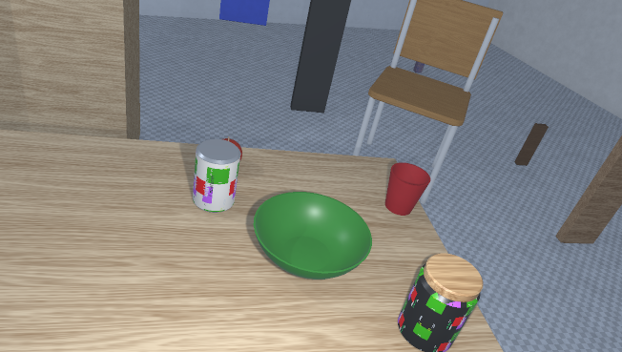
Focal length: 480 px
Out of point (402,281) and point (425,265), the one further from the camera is point (402,281).
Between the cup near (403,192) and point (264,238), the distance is 287 millimetres.
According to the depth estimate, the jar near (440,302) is 621 millimetres from the camera.
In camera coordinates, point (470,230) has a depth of 2231 millimetres.
